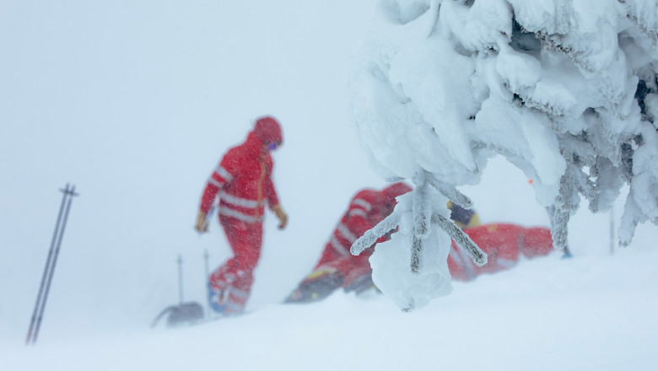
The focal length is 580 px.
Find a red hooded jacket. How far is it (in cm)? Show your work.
Location: (245, 177)
Opposite edges: (227, 216), (267, 121)
Span in pixels = √((267 - 227)² + (216 - 121)²) = 103 px
True span ≈ 79.8 cm
Depth = focal length × true span / span in pixels = 580 × 79.8 / 103 = 449.4 cm
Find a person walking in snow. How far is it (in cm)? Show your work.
Location: (242, 212)
Opposite edges: (223, 314), (259, 118)
Span in pixels = √((259 - 223)² + (314 - 118)²) = 199 px
True span ≈ 154.7 cm
Depth = focal length × true span / span in pixels = 580 × 154.7 / 199 = 450.9 cm
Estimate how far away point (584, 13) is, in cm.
192.6
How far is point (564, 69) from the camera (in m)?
2.04
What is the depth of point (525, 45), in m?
2.08
